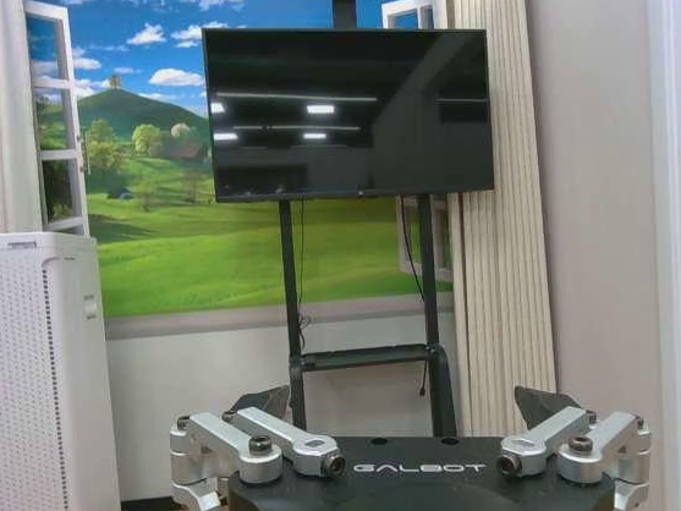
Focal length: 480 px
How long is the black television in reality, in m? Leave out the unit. 0.96
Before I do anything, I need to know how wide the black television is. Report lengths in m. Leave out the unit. 0.56
